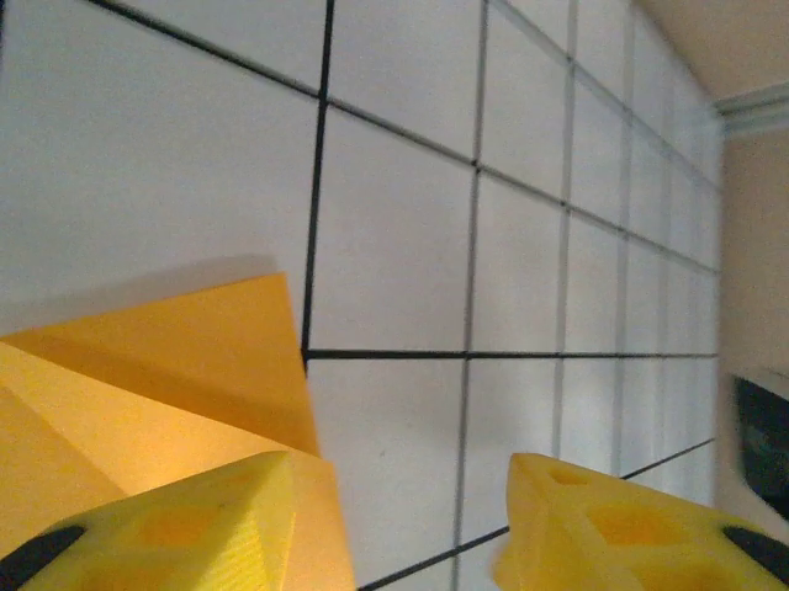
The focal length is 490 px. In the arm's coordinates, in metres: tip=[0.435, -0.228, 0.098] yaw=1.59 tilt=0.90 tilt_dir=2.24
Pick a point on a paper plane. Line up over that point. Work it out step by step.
Paper plane: pixel (162, 394)
Where the gripper would land: (202, 409)
Error right in the image ≈ -0.012 m
Error up in the image ≈ 0.006 m
Image right, in the arm's axes = (cos(yaw), sin(yaw)) = (cos(1.59), sin(1.59)) = (-0.019, 1.000)
Image up, in the arm's axes = (-sin(yaw), cos(yaw)) = (-1.000, -0.019)
Move = error right × image right + error up × image up = -0.012 × (-0.019, 1.000) + 0.006 × (-1.000, -0.019) = (-0.006, -0.012) m
Goal = tip + move = (0.435, -0.228) + (-0.006, -0.012) = (0.429, -0.240) m
Length of the move = √((-0.006)² + (-0.012)²) = 0.013 m
Lined up already (within 0.02 m)? 0.013 < 0.02, so yes
